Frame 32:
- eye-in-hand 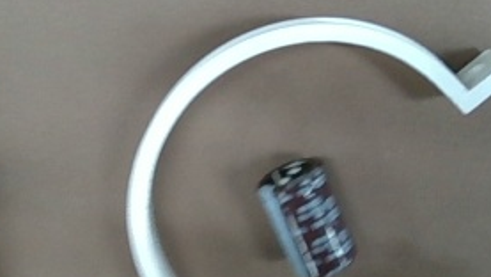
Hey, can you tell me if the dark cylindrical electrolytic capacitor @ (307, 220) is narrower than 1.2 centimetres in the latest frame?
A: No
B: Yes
A: No

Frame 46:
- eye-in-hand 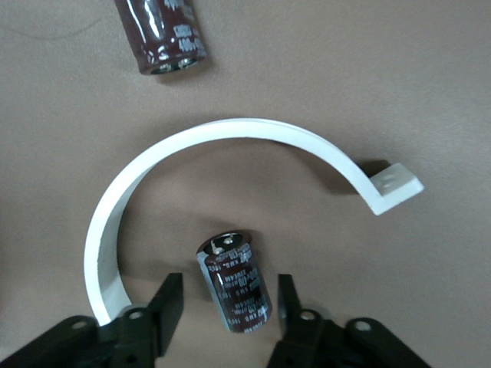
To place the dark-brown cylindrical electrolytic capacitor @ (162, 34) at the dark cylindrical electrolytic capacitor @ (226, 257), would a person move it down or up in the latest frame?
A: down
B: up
A: down

